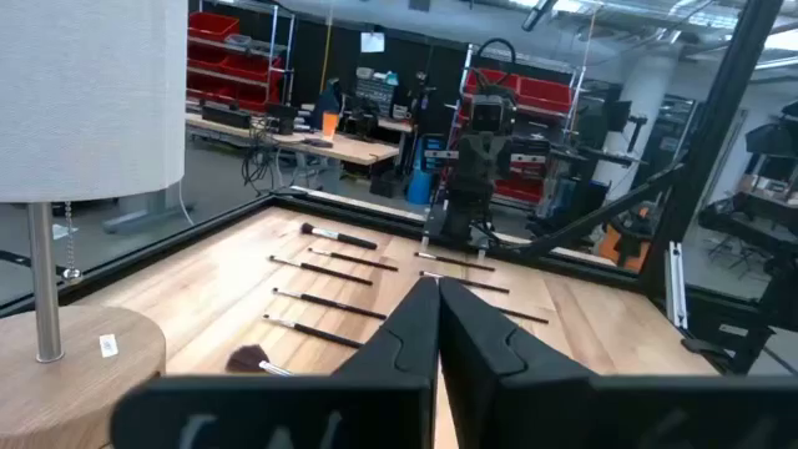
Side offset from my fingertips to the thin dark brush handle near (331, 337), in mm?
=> 84 mm to the left.
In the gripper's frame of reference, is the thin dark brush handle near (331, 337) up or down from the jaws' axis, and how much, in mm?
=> 192 mm down.
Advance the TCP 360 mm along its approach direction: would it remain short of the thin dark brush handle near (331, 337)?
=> Nope.
